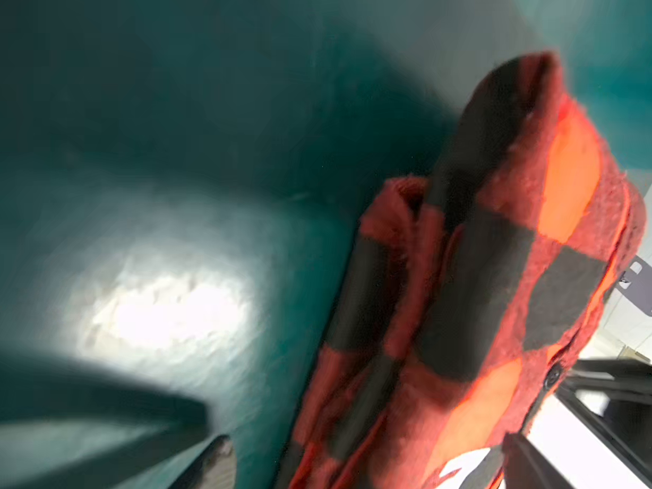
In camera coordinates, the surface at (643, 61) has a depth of 8.4 inches.
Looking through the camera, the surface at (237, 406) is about 4.0 inches away.
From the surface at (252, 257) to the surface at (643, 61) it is 11.2 inches.
